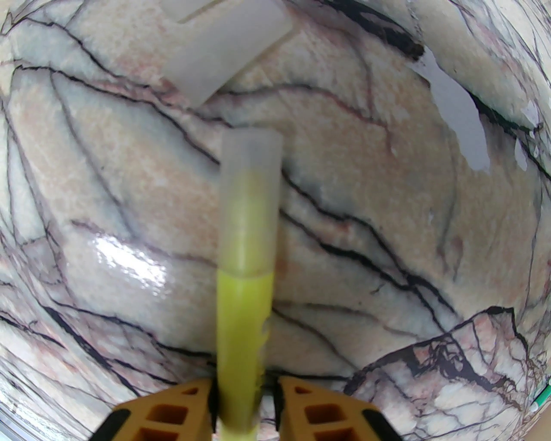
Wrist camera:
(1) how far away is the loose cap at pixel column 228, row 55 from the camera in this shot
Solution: Approx. 7.2 centimeters.
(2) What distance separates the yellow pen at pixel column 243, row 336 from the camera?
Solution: Approx. 7.5 centimeters.
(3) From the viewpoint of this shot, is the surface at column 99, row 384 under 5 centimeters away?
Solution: Nope.
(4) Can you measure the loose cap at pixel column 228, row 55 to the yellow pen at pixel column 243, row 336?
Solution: Approx. 7.8 centimeters.
